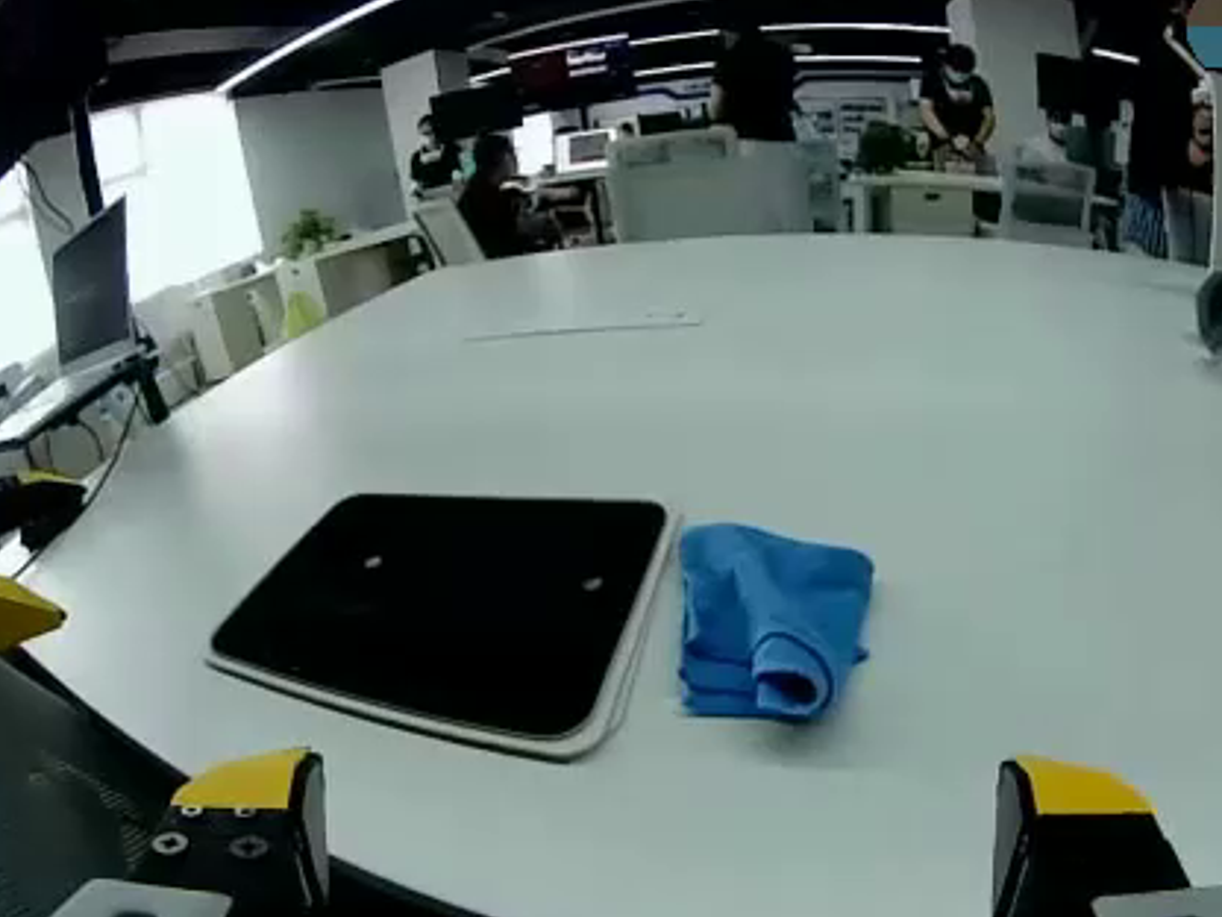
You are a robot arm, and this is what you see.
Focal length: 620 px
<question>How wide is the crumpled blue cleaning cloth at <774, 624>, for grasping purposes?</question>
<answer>7 centimeters</answer>
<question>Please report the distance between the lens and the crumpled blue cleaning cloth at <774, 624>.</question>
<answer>21 centimeters</answer>
